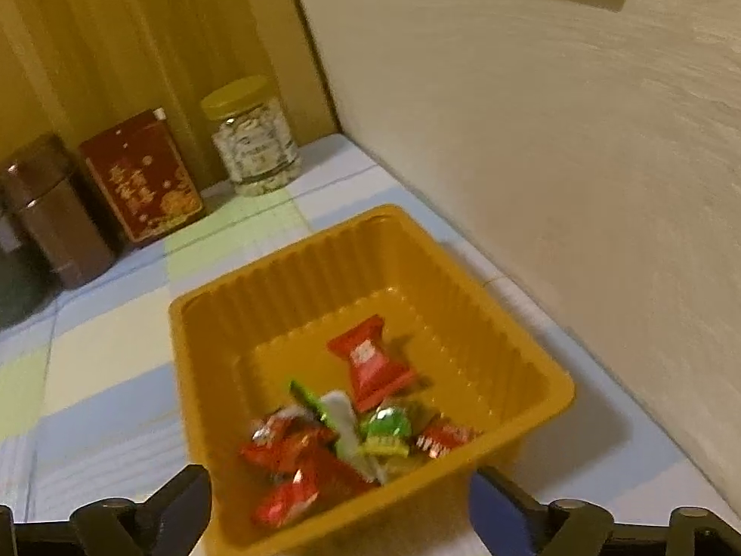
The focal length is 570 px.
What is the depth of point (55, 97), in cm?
64.1
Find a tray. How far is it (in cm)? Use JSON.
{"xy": [282, 264], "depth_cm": 46.6}
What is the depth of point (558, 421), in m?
0.344
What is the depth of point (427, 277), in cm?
42.1
